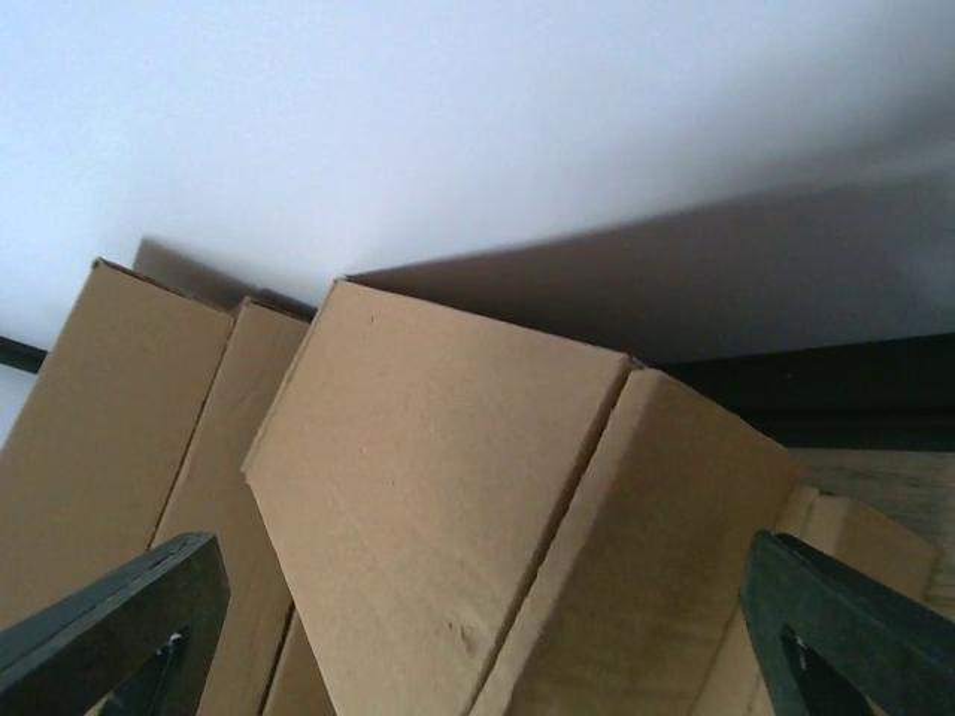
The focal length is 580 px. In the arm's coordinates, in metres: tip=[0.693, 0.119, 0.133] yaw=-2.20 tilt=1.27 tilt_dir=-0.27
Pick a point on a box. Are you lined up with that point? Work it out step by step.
Box: pixel (512, 515)
Spot straight below the gripper: (501, 573)
Gap right in the picture ≈ 0.003 m
Gap up in the picture ≈ 0.010 m
Picture right, in the arm's axes = (cos(yaw), sin(yaw)) = (cos(-2.20), sin(-2.20)) = (-0.589, -0.808)
Picture up, in the arm's axes = (-sin(yaw), cos(yaw)) = (0.808, -0.589)
Move = gap right × picture right + gap up × picture up = 0.003 × (-0.589, -0.808) + 0.010 × (0.808, -0.589) = (0.006, -0.008) m
Goal = tip + move = (0.693, 0.119) + (0.006, -0.008) = (0.699, 0.111) m
Distance to move = √(0.006² + (-0.008)²) = 0.010 m
Lined up (within 0.02 m)? 0.010 < 0.02, so yes
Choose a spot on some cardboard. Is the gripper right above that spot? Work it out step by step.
Cardboard: pixel (100, 433)
Spot straight below the gripper: (501, 573)
Gap right in the picture ≈ -0.190 m
Gap up in the picture ≈ 0.092 m
Picture right, in the arm's axes = (cos(yaw), sin(yaw)) = (cos(-2.20), sin(-2.20)) = (-0.589, -0.808)
Picture up, in the arm's axes = (-sin(yaw), cos(yaw)) = (0.808, -0.589)
Move = gap right × picture right + gap up × picture up = -0.190 × (-0.589, -0.808) + 0.092 × (0.808, -0.589) = (0.186, 0.099) m
Goal = tip + move = (0.693, 0.119) + (0.186, 0.099) = (0.879, 0.218) m
Distance to move = √(0.186² + 0.099²) = 0.211 m
Lined up (within 0.02 m)? 0.211 ≥ 0.02, so no
